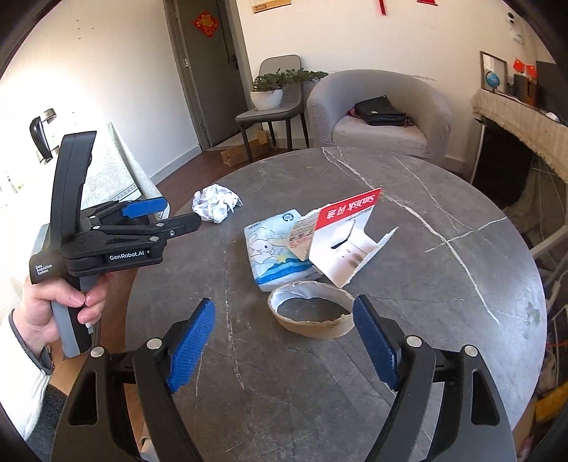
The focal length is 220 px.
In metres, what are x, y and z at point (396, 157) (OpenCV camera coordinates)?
(0.195, -0.143, 0.322)

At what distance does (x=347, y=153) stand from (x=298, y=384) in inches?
13.78

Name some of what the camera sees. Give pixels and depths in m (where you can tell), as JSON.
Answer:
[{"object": "tissue pack", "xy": [273, 249], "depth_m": 0.179}, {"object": "cardboard roll core", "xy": [312, 316]}]

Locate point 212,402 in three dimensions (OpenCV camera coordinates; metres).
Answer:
(-0.049, 0.111, 0.112)

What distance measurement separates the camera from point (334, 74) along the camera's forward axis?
103.1 cm

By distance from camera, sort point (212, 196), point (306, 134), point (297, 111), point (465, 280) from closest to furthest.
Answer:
point (465, 280)
point (212, 196)
point (297, 111)
point (306, 134)

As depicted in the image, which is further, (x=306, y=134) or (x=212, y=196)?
(x=306, y=134)

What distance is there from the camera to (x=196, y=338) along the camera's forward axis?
0.087 meters

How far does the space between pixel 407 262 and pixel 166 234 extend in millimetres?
209

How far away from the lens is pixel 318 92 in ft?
2.874

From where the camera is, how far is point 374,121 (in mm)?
951

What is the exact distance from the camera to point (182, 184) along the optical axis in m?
1.682

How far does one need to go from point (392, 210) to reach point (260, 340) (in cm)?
19.3

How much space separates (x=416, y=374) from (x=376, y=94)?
1.521 meters

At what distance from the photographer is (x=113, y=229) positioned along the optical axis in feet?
0.435

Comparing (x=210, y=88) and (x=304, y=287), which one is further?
(x=210, y=88)

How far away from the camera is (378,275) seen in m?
0.168

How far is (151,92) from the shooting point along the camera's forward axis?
1.441 metres
